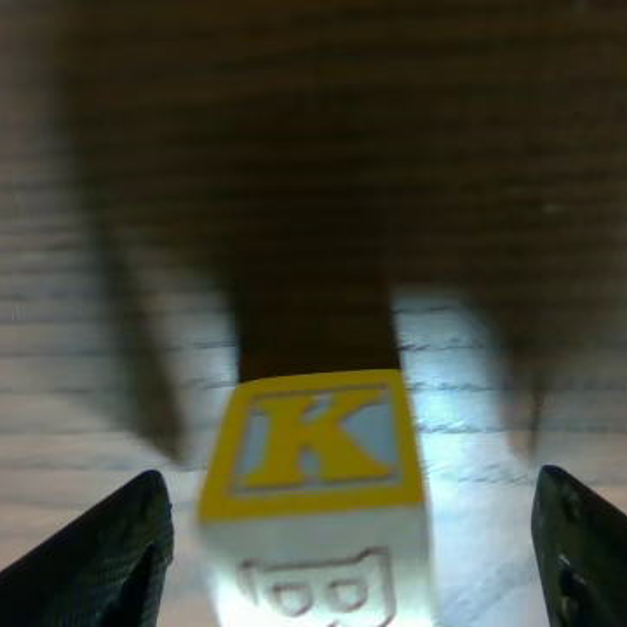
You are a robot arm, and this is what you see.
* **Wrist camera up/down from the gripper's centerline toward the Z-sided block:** up
